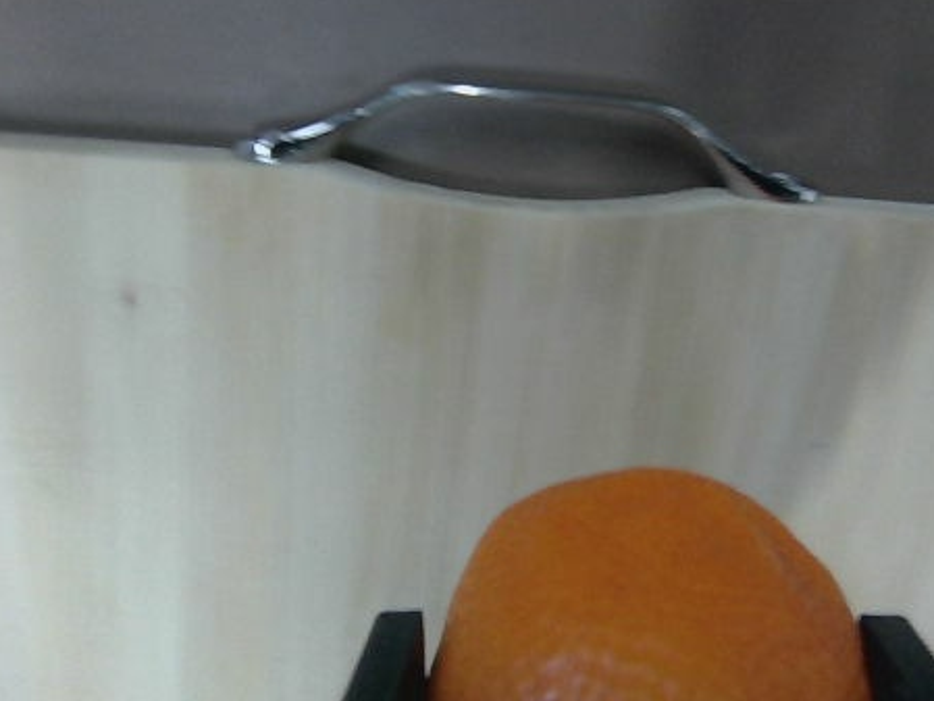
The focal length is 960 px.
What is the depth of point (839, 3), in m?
0.20
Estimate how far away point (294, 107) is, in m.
0.20
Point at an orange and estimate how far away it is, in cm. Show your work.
Location: (656, 658)
Endpoints: (439, 653), (860, 653)
Size in pixels = 860 − 439 = 421 px
Physical size ≈ 6.3 cm
Distance = focal length × physical size ÷ size in pixels = 960 × 6.3 ÷ 421 = 14.4 cm
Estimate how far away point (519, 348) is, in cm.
21.1
